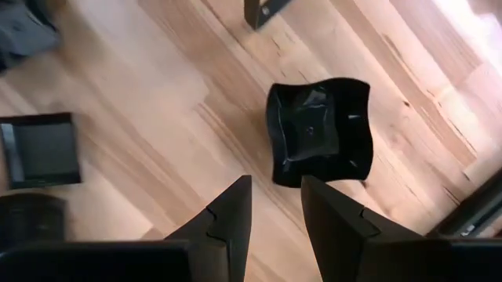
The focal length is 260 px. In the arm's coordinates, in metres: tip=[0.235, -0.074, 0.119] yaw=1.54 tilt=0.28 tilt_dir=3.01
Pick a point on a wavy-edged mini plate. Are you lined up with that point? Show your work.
Wavy-edged mini plate: at (321, 131)
Going straight down, the gripper lands at: (263, 148)
Gap right in the image ≈ 0.053 m
Gap up in the image ≈ 0.018 m
Image right, in the arm's axes = (cos(yaw), sin(yaw)) = (cos(1.54), sin(1.54)) = (0.031, 1.000)
Image up, in the arm's axes = (-sin(yaw), cos(yaw)) = (-1.000, 0.031)
Move = gap right × image right + gap up × image up = 0.053 × (0.031, 1.000) + 0.018 × (-1.000, 0.031) = (-0.016, 0.054) m
Goal = tip + move = (0.235, -0.074) + (-0.016, 0.054) = (0.219, -0.020) m
Distance to move = √((-0.016)² + 0.054²) = 0.056 m
Lined up (within 0.02 m)? 0.056 ≥ 0.02, so no
